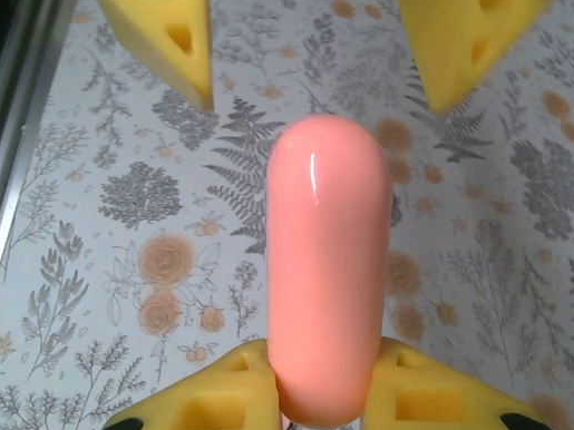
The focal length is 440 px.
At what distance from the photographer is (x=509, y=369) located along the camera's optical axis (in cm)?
36.4

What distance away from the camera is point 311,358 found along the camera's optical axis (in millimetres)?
74

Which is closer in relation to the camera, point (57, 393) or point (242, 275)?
point (57, 393)

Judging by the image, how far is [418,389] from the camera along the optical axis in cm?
7.1

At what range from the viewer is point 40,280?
323mm

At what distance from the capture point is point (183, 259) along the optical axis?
349 millimetres

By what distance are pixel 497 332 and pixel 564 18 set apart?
1.610 ft

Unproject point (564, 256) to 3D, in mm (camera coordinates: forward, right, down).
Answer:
(422, 281, 43)

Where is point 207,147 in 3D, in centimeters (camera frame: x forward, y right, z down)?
(39.2, -7.0, -6.0)

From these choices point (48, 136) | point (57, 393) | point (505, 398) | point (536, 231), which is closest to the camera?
point (505, 398)

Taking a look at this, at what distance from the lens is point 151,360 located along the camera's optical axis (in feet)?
1.036

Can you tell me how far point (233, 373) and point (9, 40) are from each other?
17.27 inches

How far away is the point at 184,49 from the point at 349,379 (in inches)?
3.01

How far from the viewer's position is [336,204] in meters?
0.066

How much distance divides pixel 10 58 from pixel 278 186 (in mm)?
422

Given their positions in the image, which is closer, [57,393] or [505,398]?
[505,398]

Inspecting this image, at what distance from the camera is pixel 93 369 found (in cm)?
30.7

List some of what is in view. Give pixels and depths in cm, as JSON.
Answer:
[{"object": "coral-pink charging case", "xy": [328, 269], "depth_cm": 6.9}]
